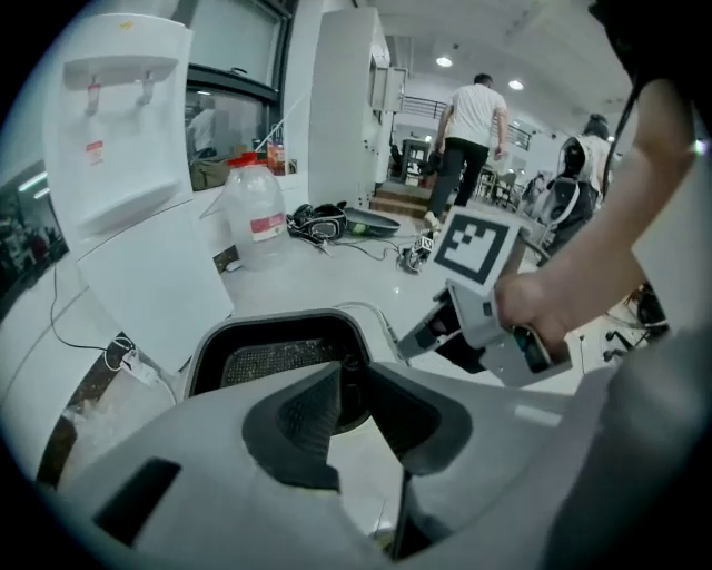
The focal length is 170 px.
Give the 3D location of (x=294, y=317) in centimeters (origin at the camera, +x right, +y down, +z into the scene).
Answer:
(-10.9, 6.7, 28.4)

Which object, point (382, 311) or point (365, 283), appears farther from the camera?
point (365, 283)

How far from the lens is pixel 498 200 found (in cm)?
333.9

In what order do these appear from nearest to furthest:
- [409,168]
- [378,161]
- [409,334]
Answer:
1. [409,334]
2. [378,161]
3. [409,168]

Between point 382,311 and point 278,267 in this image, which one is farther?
point 278,267

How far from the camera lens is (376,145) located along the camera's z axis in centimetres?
137.7

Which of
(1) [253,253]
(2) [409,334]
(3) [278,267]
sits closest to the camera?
(2) [409,334]

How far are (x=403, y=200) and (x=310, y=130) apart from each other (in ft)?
4.577

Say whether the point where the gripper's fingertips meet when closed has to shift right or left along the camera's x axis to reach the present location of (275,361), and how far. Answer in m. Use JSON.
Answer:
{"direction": "left", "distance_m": 0.156}

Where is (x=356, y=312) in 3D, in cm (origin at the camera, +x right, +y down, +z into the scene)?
(0.3, 11.4, 58.8)

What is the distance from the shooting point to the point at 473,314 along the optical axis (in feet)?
0.385

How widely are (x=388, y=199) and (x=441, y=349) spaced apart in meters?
2.128

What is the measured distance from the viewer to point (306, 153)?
43.21 inches

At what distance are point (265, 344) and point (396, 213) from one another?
6.299 ft

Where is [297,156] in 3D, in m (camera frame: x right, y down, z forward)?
(-0.444, -0.949, 1.075)

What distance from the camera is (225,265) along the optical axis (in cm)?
70.6

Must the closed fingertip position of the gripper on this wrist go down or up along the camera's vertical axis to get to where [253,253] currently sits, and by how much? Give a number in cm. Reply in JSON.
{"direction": "up", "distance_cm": 17.5}

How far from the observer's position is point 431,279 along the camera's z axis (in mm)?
790

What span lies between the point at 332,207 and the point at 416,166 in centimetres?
261.2

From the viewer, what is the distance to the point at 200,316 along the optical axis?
37.6cm

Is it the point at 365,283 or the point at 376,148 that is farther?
the point at 376,148

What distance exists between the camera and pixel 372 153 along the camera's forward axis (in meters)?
1.312

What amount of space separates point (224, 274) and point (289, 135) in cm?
108.9

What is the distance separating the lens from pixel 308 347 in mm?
306

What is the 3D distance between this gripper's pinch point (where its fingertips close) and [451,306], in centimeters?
9.4

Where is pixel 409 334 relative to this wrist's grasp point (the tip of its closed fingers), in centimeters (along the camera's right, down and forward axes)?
(5.3, 0.8, 7.0)

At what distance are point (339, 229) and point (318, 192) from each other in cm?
52.3
